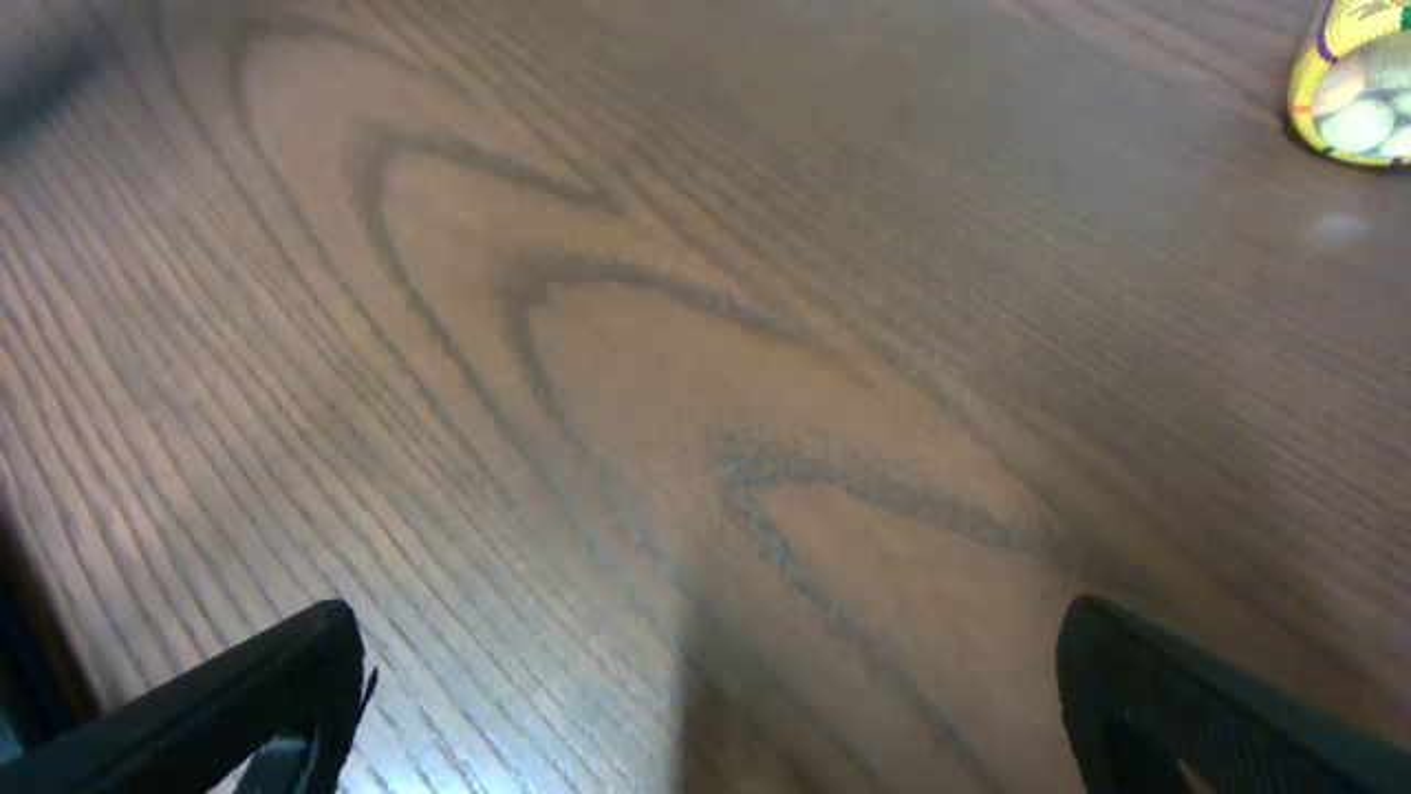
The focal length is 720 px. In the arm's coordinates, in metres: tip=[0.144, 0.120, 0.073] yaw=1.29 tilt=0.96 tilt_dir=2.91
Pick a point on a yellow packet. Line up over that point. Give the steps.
Yellow packet: pixel (1356, 91)
Where the gripper would land: (724, 725)
Gap right in the image ~ 0.200 m
Gap up in the image ~ 0.179 m
Image right, in the arm's axes = (cos(yaw), sin(yaw)) = (cos(1.29), sin(1.29)) = (0.277, 0.961)
Image up, in the arm's axes = (-sin(yaw), cos(yaw)) = (-0.961, 0.277)
Move = gap right * image right + gap up * image up = 0.200 * (0.277, 0.961) + 0.179 * (-0.961, 0.277) = (-0.117, 0.242) m
New position = tip + move = (0.144, 0.120) + (-0.117, 0.242) = (0.027, 0.362) m
Distance to move = sqrt((-0.117)**2 + 0.242**2) = 0.269 m
Lined up already (within 0.02 m)? 0.269 >= 0.02, so no
